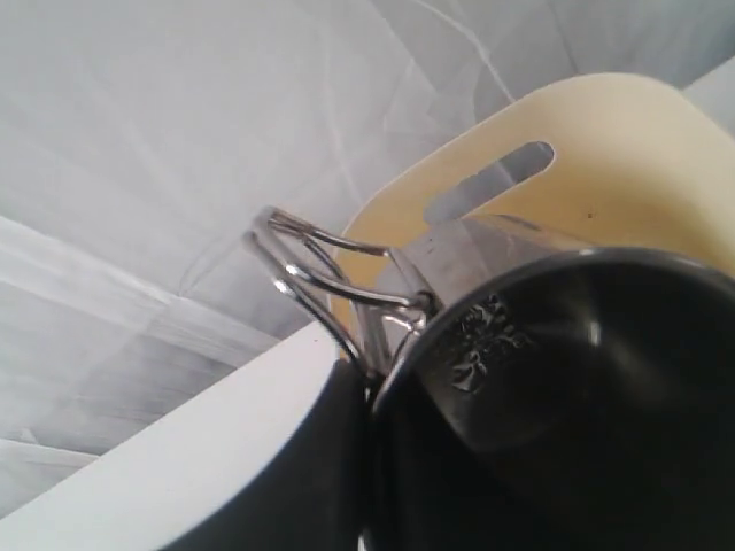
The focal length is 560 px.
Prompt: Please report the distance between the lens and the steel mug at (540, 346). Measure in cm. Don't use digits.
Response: Sixteen centimetres.

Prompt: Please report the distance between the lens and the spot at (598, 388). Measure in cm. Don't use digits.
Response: Sixteen centimetres.

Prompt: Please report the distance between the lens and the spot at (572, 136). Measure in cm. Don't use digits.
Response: Twenty-eight centimetres.

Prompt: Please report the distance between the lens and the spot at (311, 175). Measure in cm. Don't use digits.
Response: Forty-five centimetres.

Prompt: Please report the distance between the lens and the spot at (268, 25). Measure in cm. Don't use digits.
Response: Thirty-seven centimetres.

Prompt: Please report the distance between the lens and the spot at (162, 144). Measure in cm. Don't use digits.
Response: Forty centimetres.

